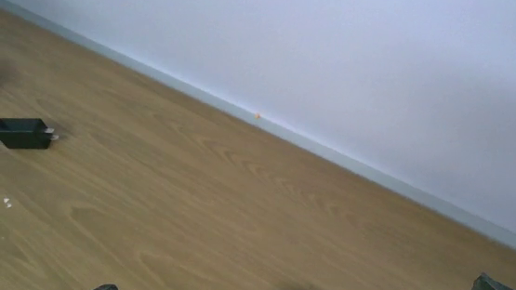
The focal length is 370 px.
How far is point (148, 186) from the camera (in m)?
0.448
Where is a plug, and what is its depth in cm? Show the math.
Location: (19, 133)
Edge pixels: (28, 118), (28, 148)
Apparent size = 148 - 118 = 30 px
True size ≈ 3.9 cm
Distance from the camera = focal length × true size / apparent size = 370 × 3.9 / 30 = 48.1 cm
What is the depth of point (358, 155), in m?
0.483
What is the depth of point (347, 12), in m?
0.346
